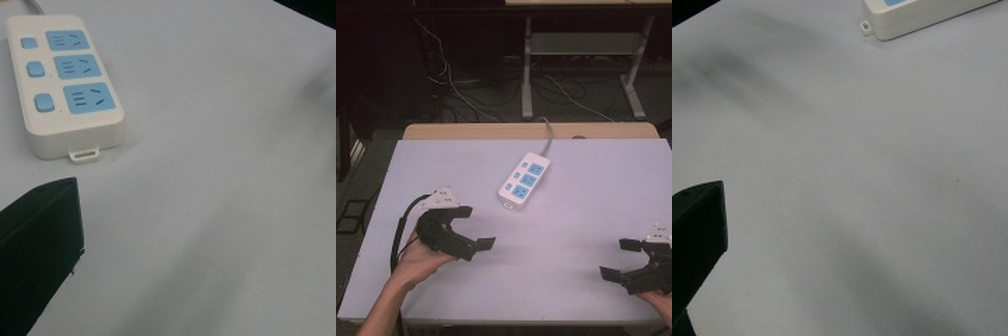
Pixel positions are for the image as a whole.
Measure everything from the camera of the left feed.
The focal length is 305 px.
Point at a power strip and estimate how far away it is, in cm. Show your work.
Pixel: (65, 84)
Edges: (18, 94), (109, 76)
Span in the image = sqrt((109 - 18)**2 + (94 - 76)**2) = 93 px
Real span ~ 7.1 cm
Distance = focal length * real span / span in the image = 305 * 7.1 / 93 = 23.3 cm
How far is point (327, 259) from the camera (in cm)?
22.8
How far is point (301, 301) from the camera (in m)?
0.20
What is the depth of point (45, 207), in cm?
7.2
